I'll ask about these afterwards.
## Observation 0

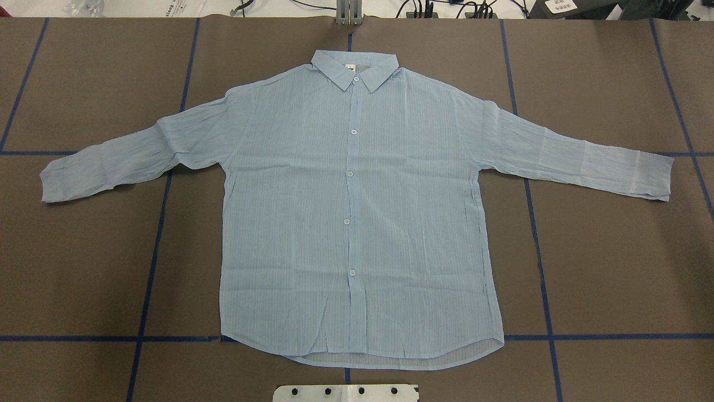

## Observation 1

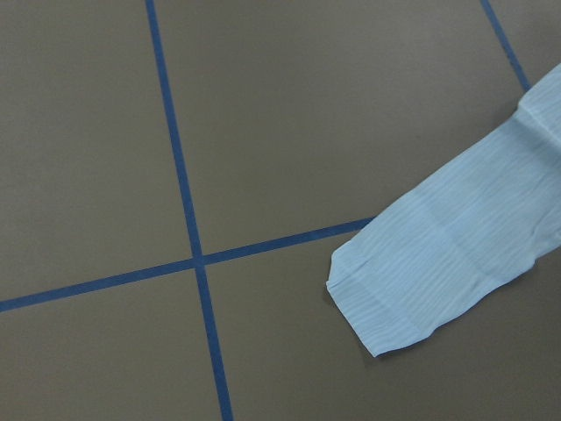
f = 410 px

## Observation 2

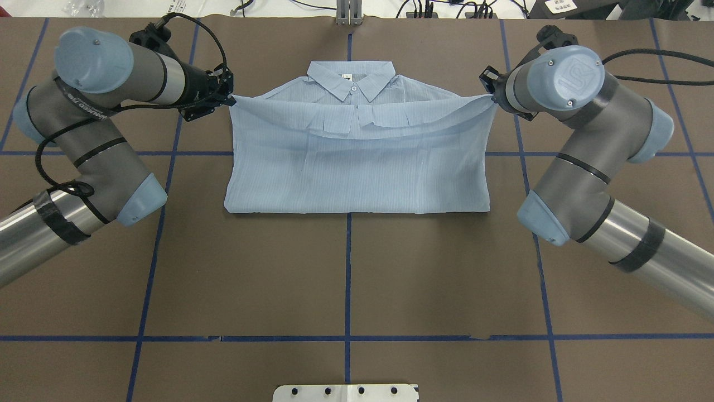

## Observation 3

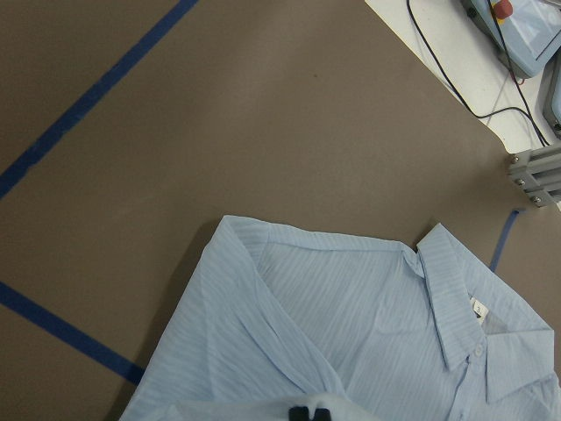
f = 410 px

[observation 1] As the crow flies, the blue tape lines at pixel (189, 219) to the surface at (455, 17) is 16 inches.
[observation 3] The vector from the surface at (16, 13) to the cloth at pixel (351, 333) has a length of 13 inches.
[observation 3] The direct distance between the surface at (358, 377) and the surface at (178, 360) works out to 6 inches.
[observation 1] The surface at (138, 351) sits 15 inches from the camera.
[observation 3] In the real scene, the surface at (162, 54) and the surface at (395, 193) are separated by 10 inches, point to point.
